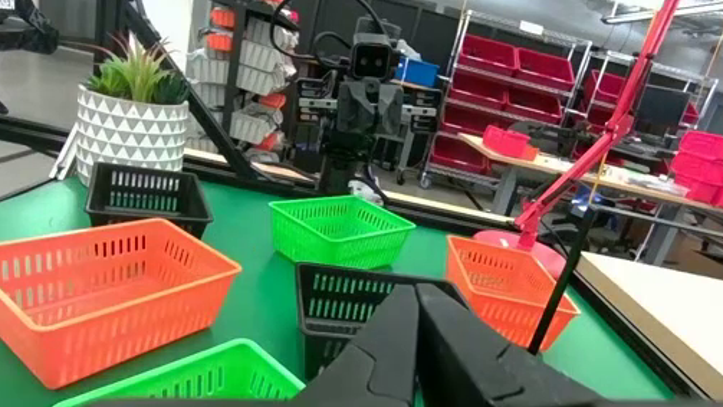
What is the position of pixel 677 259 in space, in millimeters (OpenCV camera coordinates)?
(2280, 404, 3303)

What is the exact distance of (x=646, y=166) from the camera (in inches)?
115.14

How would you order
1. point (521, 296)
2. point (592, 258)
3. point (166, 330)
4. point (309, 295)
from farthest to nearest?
point (521, 296), point (309, 295), point (166, 330), point (592, 258)

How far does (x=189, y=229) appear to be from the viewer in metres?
0.442

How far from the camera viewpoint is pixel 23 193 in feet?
1.832

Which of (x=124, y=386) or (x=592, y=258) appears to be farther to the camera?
(x=592, y=258)

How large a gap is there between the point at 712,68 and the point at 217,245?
4.667 meters

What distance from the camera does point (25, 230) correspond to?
17.81 inches

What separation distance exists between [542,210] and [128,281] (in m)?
0.527

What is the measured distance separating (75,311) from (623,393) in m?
0.467

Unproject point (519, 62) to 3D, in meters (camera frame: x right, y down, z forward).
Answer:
(1.381, -1.225, 4.116)

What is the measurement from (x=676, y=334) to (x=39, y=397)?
0.346m

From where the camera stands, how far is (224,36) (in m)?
2.672

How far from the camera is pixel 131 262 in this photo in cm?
39.8

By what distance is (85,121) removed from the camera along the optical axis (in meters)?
0.568

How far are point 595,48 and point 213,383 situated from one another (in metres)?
4.824

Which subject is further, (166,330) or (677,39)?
(677,39)

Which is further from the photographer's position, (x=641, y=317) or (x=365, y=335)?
(x=641, y=317)

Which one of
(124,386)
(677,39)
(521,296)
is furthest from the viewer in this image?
(677,39)

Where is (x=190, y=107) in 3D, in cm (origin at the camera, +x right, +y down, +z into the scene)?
(-25.0, -14.0, 69.6)

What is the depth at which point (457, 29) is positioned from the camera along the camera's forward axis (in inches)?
162.22

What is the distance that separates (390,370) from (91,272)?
1.236 ft

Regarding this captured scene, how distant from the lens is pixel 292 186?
0.732 m
